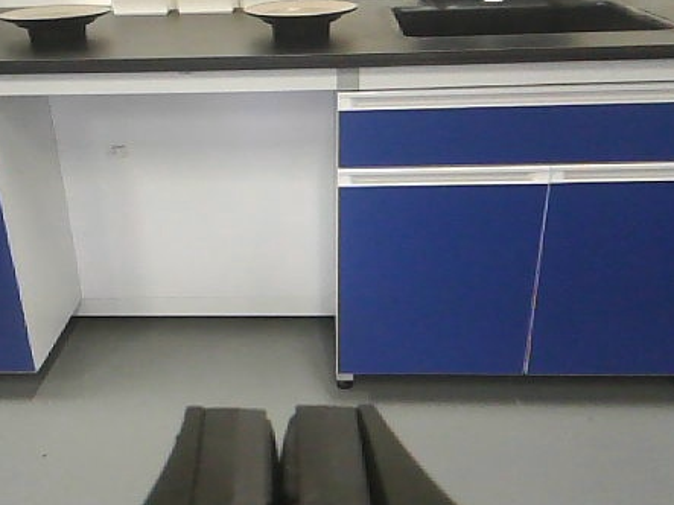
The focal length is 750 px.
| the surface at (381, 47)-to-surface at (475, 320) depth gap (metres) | 0.2 |
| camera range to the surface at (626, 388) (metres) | 1.7 |
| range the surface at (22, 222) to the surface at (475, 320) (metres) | 1.0 |
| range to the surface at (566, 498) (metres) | 1.4 |
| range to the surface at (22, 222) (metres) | 1.5 |
